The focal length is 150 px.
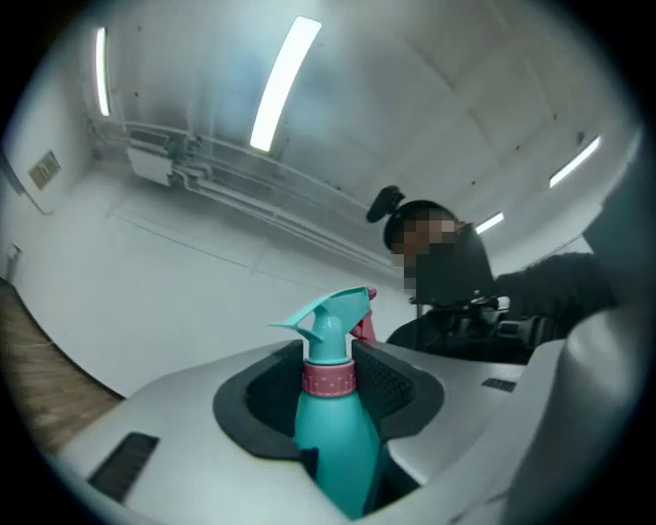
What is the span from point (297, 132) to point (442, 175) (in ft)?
10.438

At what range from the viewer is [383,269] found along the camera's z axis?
399.3 centimetres

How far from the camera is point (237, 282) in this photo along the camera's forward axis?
93.60 inches

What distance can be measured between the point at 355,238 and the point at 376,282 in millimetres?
1336

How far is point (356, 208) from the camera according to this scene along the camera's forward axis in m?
3.749

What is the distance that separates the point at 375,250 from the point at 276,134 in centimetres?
369.1

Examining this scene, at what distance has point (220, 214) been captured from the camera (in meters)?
2.656

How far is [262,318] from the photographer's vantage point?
2362mm

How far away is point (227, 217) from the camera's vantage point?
106.43 inches

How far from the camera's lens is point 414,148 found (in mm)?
2432

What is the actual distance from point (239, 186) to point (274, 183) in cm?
79.9

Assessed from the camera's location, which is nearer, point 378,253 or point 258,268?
point 258,268

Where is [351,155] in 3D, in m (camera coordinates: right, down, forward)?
(0.453, -2.100, 2.741)

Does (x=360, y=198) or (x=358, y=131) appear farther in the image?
(x=360, y=198)

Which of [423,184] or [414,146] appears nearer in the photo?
[414,146]

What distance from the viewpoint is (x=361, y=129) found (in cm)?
228.5

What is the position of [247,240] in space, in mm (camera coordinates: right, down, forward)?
(-1554, -378, 2770)

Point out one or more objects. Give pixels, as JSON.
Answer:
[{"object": "pink collar", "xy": [329, 379]}]
